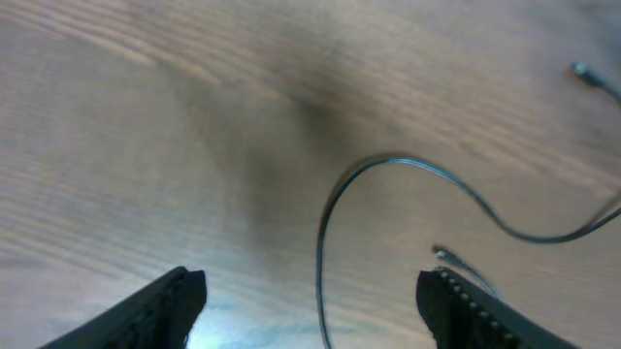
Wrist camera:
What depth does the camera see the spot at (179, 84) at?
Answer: 11.1 in
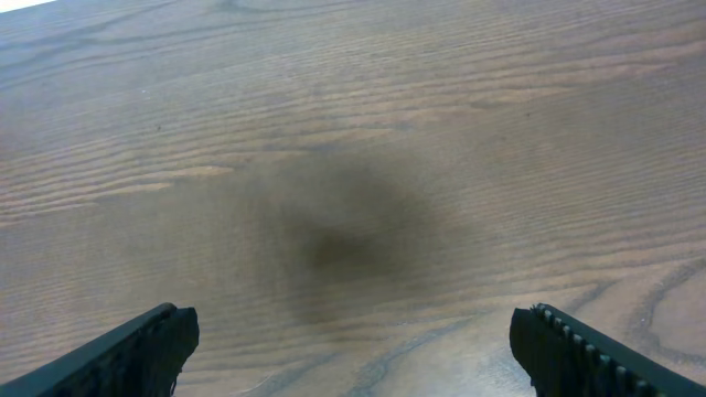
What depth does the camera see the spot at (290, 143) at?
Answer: 13.9 in
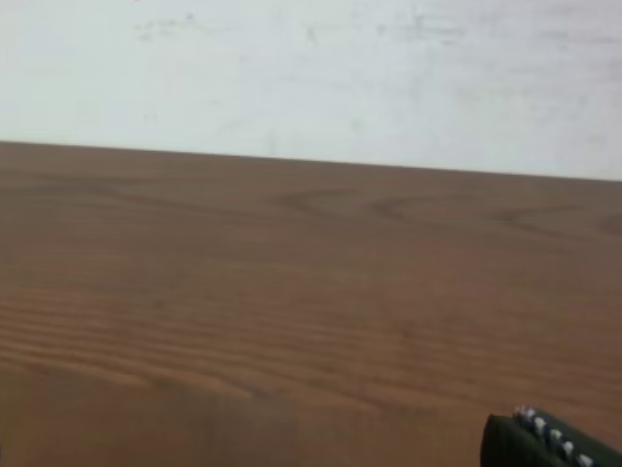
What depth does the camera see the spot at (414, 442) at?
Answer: 12.0 in
